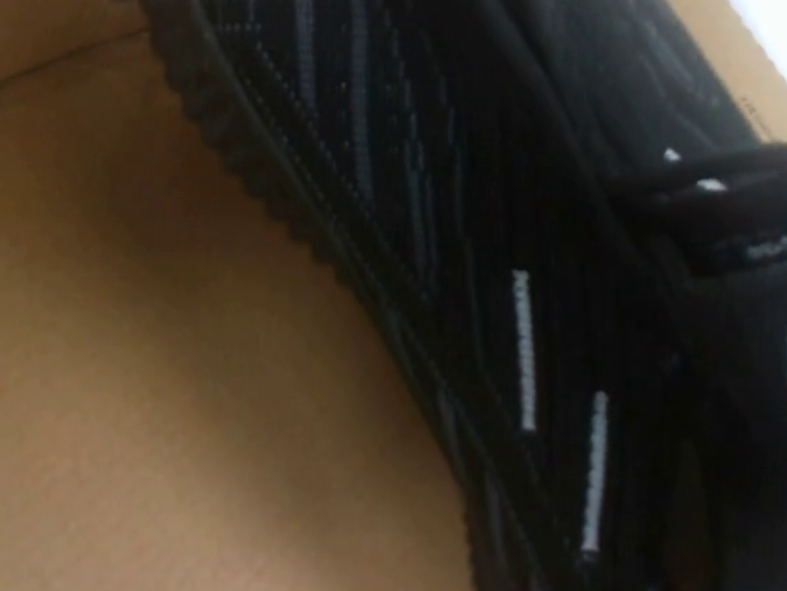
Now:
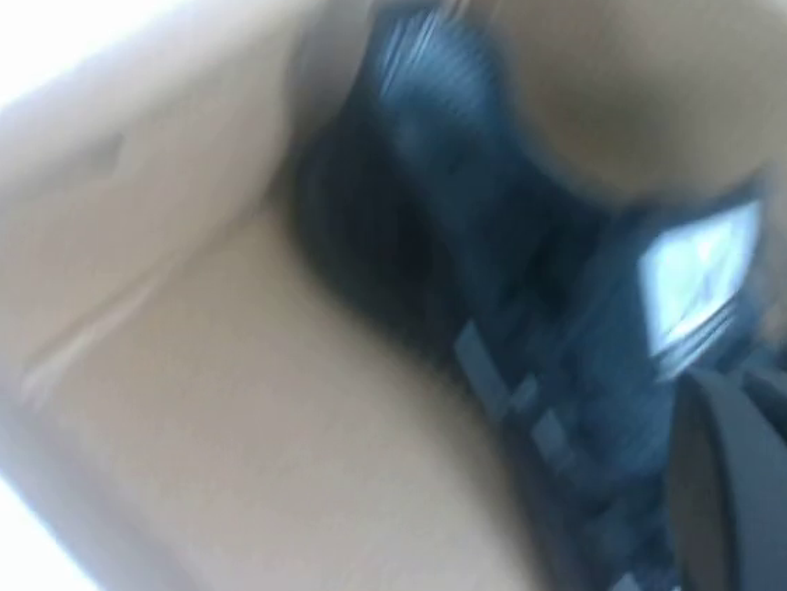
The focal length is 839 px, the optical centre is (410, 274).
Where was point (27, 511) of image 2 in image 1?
out of view
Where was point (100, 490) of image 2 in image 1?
out of view
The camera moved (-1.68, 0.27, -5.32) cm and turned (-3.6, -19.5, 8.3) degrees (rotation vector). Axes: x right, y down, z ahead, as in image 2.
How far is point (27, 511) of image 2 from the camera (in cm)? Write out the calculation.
Same point in image 1: out of view, so can't triangulate
Estimated depth ≈ 25.2 cm
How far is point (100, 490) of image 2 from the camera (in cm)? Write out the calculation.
Same point in image 1: out of view, so can't triangulate
Estimated depth ≈ 25.6 cm
